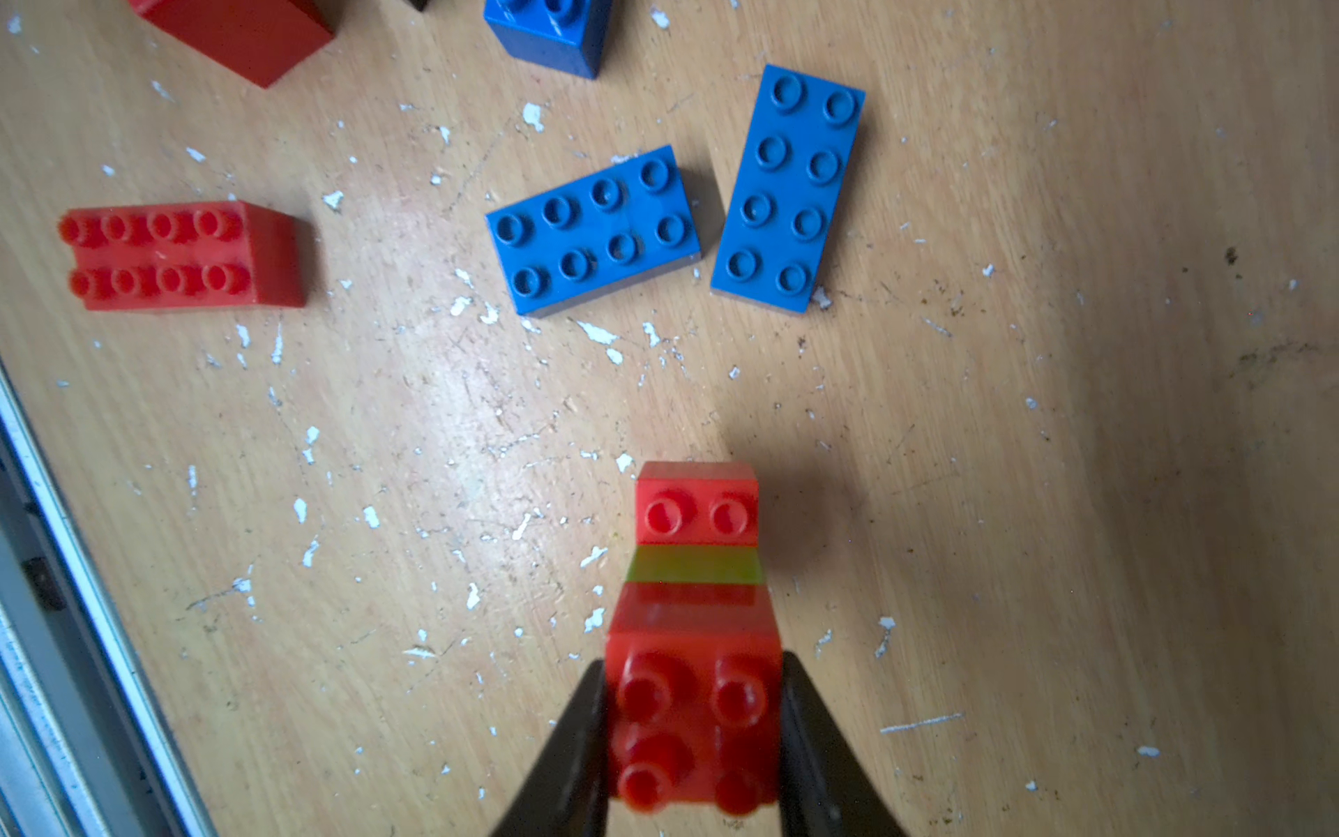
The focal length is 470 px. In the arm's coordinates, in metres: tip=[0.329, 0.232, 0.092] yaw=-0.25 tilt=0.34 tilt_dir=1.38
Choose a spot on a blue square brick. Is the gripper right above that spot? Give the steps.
Blue square brick: at (806, 111)
Going straight down, the gripper lands at: (679, 683)
Offset right in the picture ≈ 0.035 m
Offset up in the picture ≈ 0.129 m
Picture right, in the arm's axes = (cos(yaw), sin(yaw)) = (cos(-0.25), sin(-0.25)) = (0.969, -0.247)
Picture up, in the arm's axes = (-sin(yaw), cos(yaw)) = (0.247, 0.969)
Move = offset right * picture right + offset up * picture up = 0.035 * (0.969, -0.247) + 0.129 * (0.247, 0.969) = (0.066, 0.116) m
Goal = tip + move = (0.329, 0.232) + (0.066, 0.116) = (0.395, 0.348) m
Distance to move = sqrt(0.066^2 + 0.116^2) = 0.133 m
Lined up (within 0.02 m)? 0.133 >= 0.02, so no
